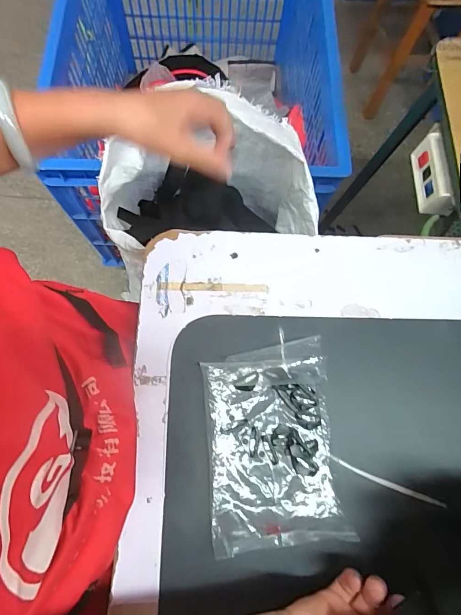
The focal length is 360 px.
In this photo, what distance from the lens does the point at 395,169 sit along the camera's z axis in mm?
1319

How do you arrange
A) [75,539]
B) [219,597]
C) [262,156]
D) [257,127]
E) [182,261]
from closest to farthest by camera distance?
[75,539] → [219,597] → [182,261] → [257,127] → [262,156]

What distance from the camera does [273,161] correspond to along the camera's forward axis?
23.72 inches

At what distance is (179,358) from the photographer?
1.323 feet

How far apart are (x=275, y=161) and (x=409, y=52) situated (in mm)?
993

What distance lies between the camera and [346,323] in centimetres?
42.8

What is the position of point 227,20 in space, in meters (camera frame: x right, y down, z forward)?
(-0.011, -0.915, 1.124)

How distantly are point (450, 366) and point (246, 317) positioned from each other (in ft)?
0.81

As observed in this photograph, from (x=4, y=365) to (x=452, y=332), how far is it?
0.46m

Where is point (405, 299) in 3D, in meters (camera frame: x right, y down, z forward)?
(0.213, -0.010, 0.443)

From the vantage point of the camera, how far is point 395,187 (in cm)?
134.5

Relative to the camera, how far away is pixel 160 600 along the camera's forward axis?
33.5 centimetres

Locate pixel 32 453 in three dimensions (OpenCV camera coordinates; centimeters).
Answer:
(-11.2, 8.3, 20.0)

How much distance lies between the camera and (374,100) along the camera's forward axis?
54.12 inches

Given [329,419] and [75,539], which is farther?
[329,419]

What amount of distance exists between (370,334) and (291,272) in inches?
4.66

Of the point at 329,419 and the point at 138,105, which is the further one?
the point at 329,419

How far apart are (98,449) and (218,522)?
0.456 feet

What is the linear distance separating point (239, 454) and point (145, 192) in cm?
53.5

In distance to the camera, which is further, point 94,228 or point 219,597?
point 94,228

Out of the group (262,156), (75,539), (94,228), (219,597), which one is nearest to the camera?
(75,539)

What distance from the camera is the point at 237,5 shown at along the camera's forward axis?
3.567 feet

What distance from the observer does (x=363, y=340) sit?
42.7 cm
